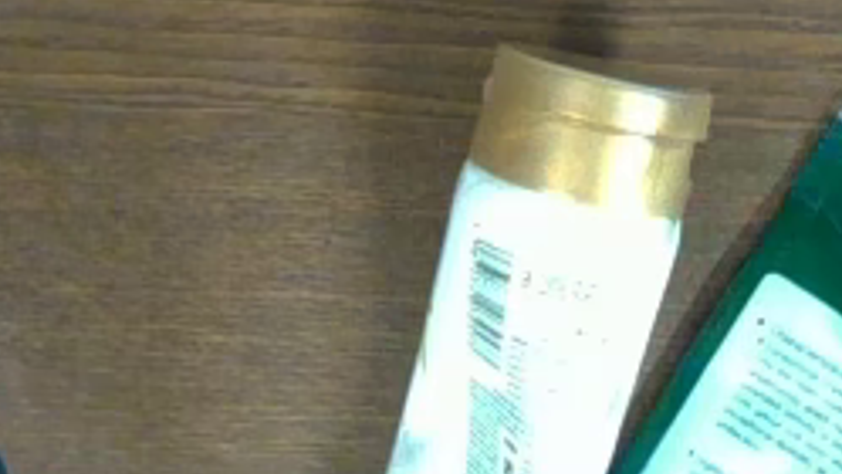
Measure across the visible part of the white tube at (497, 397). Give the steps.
Actual size ≈ 4.4 cm
Opposite edges: (414, 377), (617, 427)
Apparent size = √((617 − 414)² + (427 − 377)²) = 209 px
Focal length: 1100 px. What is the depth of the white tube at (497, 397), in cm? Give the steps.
Depth = focal length × actual size / apparent size = 1100 × 4.4 / 209 = 23.2 cm
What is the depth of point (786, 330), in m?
0.263
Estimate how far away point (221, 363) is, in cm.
26.8
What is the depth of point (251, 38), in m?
0.266
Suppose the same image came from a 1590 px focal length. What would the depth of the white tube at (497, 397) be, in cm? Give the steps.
Depth = focal length × actual size / apparent size = 1590 × 4.4 / 209 = 33.5 cm
